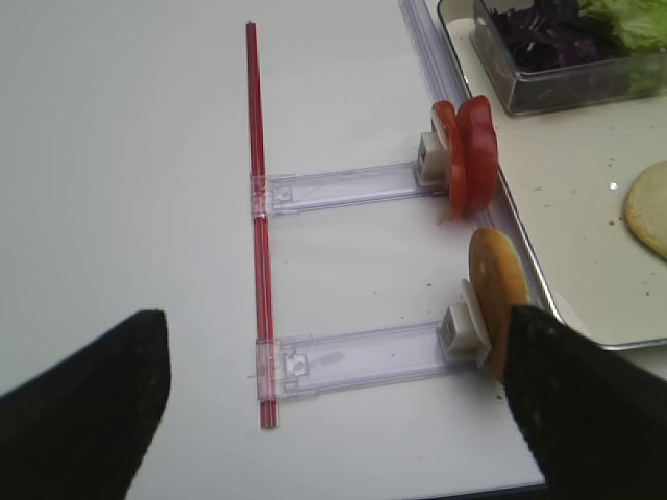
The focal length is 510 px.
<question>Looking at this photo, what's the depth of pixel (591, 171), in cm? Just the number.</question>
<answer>40.2</answer>
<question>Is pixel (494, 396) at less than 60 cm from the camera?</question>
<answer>yes</answer>
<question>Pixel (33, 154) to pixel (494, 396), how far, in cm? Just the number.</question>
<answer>41.5</answer>
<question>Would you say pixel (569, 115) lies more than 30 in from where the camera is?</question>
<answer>no</answer>
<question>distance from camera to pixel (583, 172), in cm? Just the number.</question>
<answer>40.2</answer>
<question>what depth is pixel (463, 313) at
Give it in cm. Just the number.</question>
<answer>29.8</answer>
